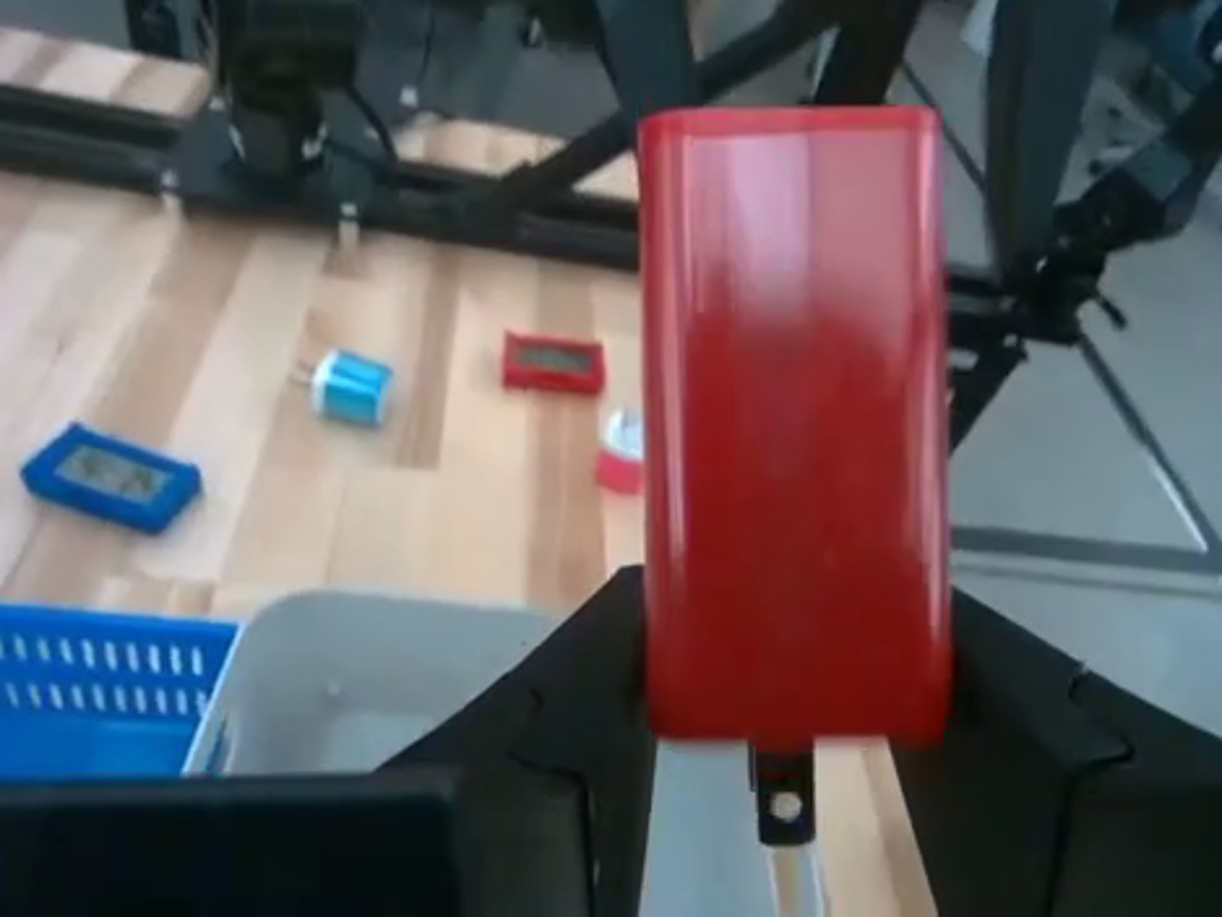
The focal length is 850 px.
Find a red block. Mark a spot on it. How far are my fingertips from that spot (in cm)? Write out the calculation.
Where the fingertips would meet: at (777, 604), depth ≈ 11.0 cm
Red block: at (801, 655), depth ≈ 7.8 cm
Ahead = object depth − fingertip depth = 7.8 − 11.0 = -3.2 cm
Right of the fingertips ≈ -0.1 cm
Down from the fingertips ≈ -0.1 cm
Total distance = √(ahead² + right² + down²) = √((-3.2)² + (-0.1)² + (-0.1)²) = 3.2 cm
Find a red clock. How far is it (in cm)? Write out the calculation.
Position in the image: (556, 366)
Opposite edges: (503, 359), (604, 369)
Size in the image = √((604 − 503)² + (369 − 359)²) = 101 px
Actual size ≈ 6.2 cm
Depth = focal length × actual size ÷ size in the image = 850 × 6.2 ÷ 101 = 52.2 cm
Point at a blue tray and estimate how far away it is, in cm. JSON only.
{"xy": [11, 694], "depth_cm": 30.7}
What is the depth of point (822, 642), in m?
0.08
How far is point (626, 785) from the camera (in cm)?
7.7
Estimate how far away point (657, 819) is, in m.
0.35
